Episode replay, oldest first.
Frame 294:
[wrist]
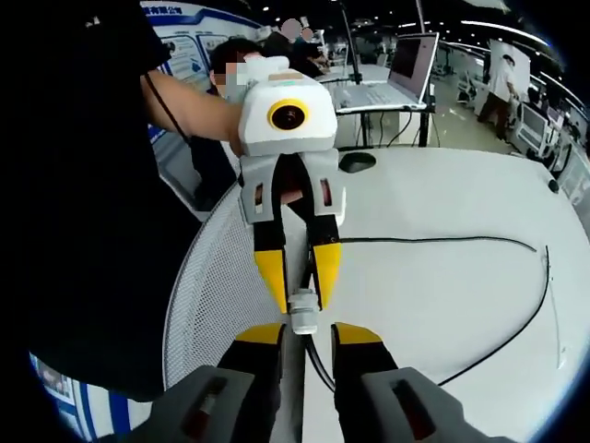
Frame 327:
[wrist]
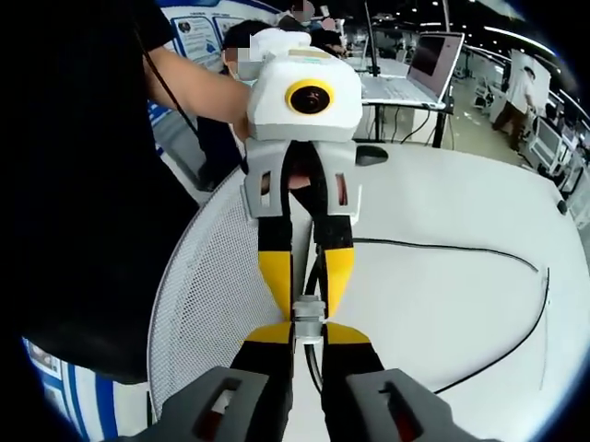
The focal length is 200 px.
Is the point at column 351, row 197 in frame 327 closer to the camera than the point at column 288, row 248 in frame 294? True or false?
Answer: True
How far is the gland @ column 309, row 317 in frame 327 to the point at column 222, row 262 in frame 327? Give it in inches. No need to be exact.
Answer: 7 in
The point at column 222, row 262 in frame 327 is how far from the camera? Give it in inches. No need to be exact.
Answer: 9 in
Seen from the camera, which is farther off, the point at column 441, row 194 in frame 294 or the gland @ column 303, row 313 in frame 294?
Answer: The point at column 441, row 194 in frame 294
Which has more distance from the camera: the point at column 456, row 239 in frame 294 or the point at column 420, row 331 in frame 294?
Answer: The point at column 456, row 239 in frame 294
